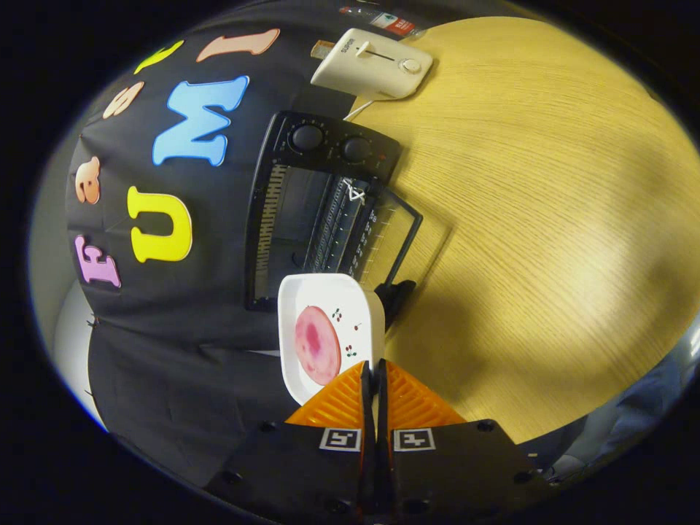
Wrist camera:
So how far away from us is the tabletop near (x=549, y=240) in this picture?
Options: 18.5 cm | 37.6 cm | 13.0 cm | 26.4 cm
13.0 cm
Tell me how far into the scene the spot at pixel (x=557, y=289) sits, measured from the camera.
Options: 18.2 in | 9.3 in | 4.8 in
4.8 in
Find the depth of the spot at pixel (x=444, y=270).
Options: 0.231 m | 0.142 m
0.231 m
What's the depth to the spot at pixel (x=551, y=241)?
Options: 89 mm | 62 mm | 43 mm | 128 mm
128 mm
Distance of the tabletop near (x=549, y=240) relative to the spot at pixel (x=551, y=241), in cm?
0.2 cm
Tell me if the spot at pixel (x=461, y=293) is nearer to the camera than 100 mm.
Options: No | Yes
No
